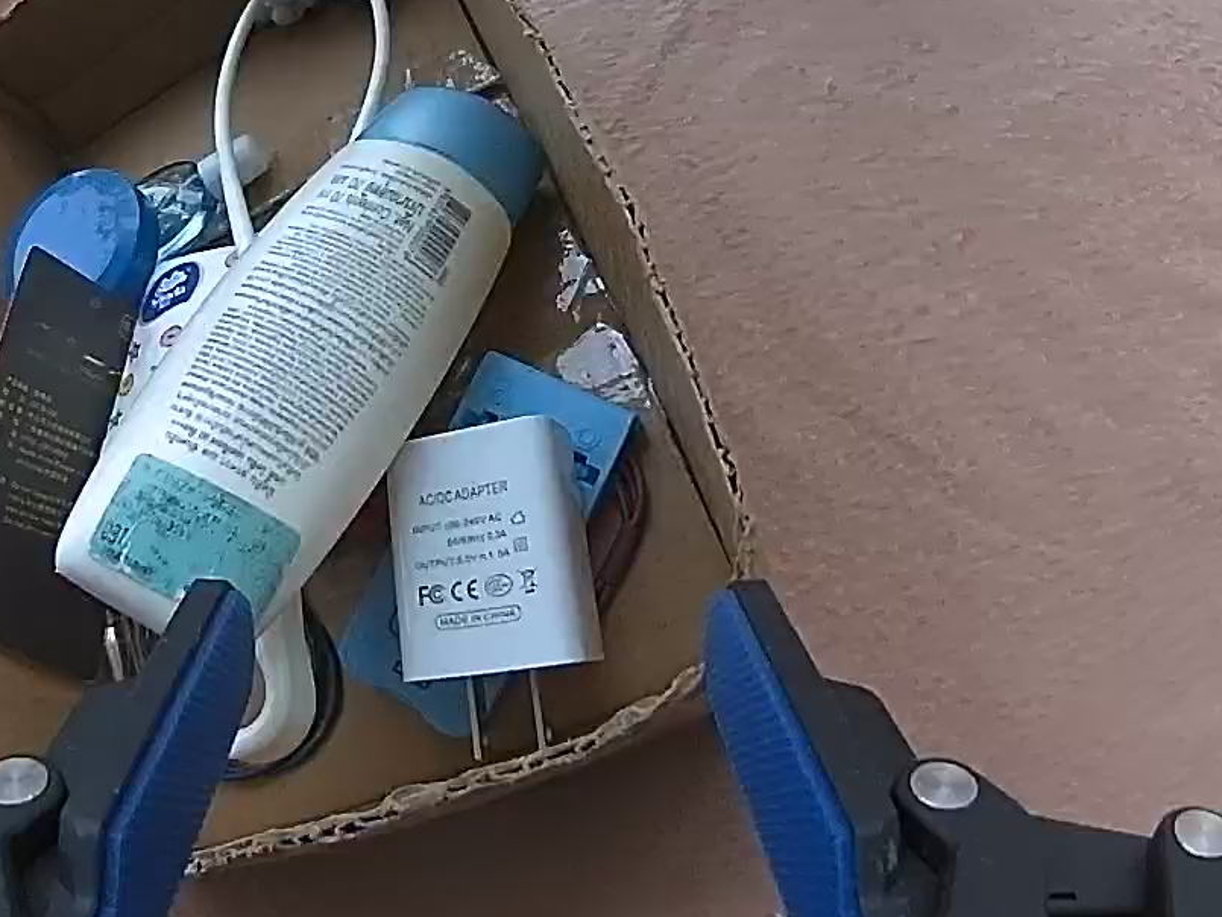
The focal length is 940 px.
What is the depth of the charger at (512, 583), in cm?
17.7
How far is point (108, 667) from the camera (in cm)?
21.7
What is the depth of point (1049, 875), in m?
0.064
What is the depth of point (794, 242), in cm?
20.8
